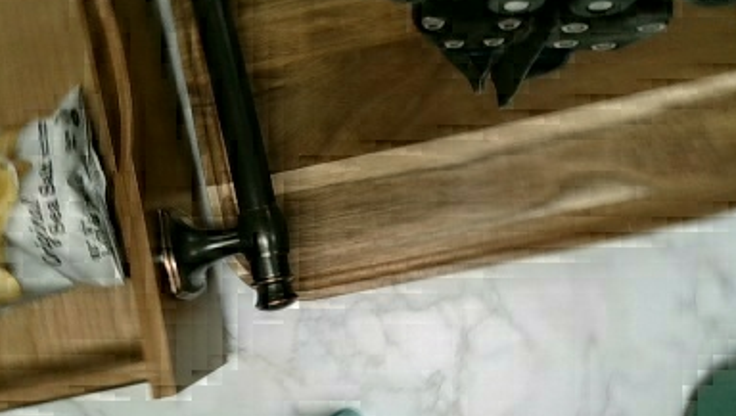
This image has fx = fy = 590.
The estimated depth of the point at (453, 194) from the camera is 40.2 centimeters.
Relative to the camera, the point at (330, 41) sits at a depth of 41.5 centimeters.
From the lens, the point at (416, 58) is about 41.1 centimeters away.
